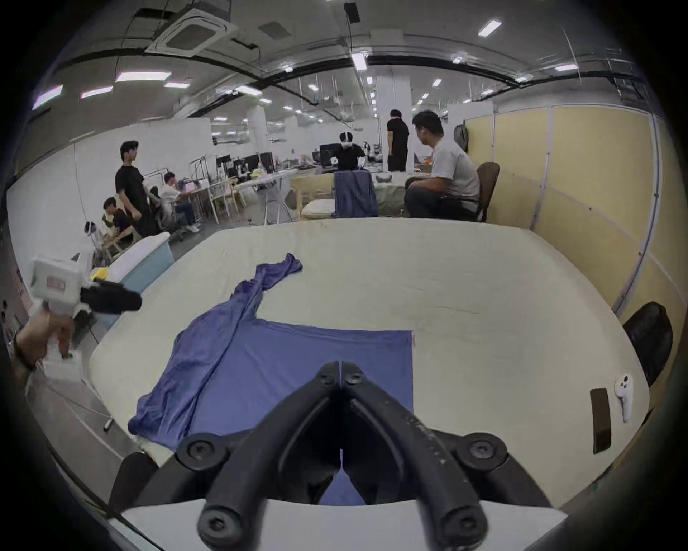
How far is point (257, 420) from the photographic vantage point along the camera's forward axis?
27.7cm

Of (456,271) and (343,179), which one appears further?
(343,179)

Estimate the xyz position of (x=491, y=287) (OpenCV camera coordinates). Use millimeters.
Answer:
(432, 34, 497)

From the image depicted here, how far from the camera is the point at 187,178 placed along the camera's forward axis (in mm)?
3318

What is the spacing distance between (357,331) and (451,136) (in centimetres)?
368.9

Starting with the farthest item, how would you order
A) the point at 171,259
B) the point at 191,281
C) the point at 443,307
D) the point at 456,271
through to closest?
the point at 171,259 > the point at 191,281 > the point at 456,271 > the point at 443,307

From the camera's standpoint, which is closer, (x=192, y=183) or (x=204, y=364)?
(x=204, y=364)

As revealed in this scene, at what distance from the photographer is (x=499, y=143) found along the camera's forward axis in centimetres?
142.2

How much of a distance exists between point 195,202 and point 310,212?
383.2 centimetres

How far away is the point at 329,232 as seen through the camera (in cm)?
91.7

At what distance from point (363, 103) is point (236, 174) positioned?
4.901 m

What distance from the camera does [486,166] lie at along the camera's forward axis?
1.135 m

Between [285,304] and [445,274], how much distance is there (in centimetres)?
47.7

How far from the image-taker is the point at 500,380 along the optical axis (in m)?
0.281

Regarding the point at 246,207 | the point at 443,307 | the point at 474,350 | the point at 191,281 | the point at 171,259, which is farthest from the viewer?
the point at 246,207

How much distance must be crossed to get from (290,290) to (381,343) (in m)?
0.314

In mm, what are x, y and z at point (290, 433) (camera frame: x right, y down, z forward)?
(-19, 55, 56)

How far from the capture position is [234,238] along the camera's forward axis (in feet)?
3.317

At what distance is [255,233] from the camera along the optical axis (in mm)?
1021

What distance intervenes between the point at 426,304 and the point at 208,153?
7173 millimetres

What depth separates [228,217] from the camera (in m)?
3.554

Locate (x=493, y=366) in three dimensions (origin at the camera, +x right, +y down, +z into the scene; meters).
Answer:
(0.298, 0.181, 0.310)
